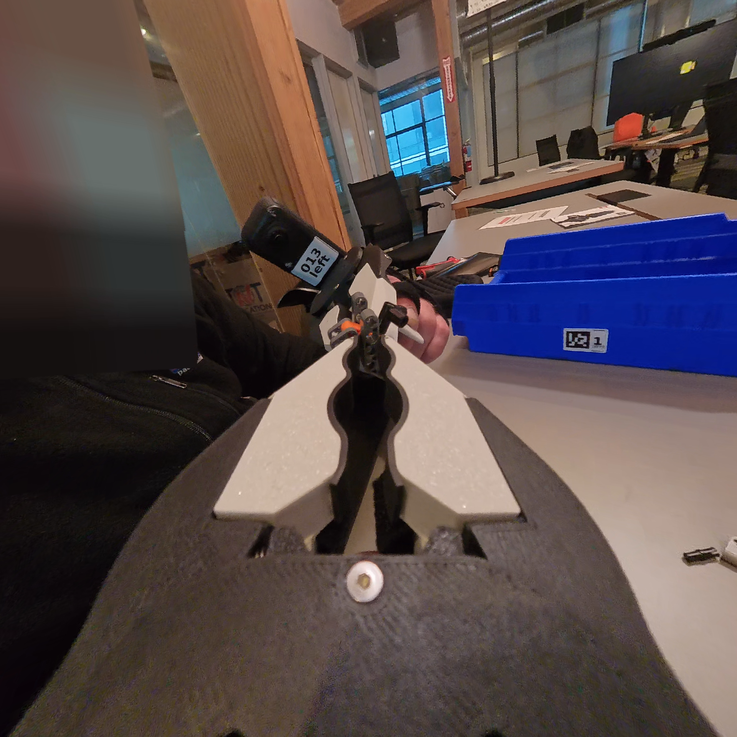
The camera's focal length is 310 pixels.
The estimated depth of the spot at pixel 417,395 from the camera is 9.6 cm.
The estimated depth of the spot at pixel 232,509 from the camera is 6.4 cm.
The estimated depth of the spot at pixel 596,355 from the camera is 34.6 cm.
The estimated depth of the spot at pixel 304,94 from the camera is 61.3 cm.
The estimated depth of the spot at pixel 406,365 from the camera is 11.0 cm.
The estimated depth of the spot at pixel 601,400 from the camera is 30.5 cm.
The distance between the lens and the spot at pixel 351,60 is 431.1 cm.
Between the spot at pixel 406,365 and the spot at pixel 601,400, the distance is 29.2 cm.
